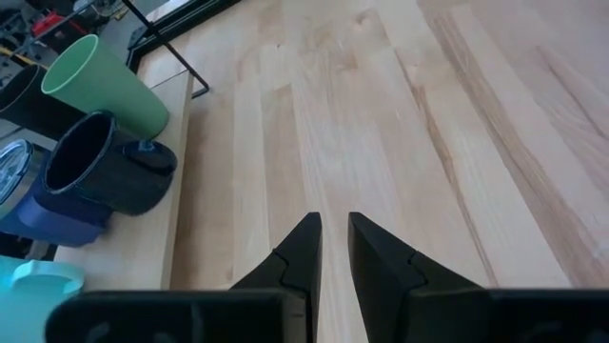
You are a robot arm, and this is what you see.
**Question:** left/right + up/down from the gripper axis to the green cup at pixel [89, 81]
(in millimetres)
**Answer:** 246 millimetres left, then 38 millimetres up

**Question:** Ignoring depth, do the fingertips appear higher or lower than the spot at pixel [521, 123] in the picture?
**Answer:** Lower

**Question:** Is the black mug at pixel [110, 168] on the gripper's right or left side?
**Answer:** Left

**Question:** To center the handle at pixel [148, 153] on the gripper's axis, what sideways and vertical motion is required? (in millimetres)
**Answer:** 173 millimetres left, then 32 millimetres down

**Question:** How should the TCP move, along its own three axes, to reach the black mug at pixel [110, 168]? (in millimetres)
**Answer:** 206 millimetres left, then 42 millimetres down, then 192 millimetres forward

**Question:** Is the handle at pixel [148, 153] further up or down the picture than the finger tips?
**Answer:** Up

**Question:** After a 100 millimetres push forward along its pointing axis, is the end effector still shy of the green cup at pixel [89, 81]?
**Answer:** Yes

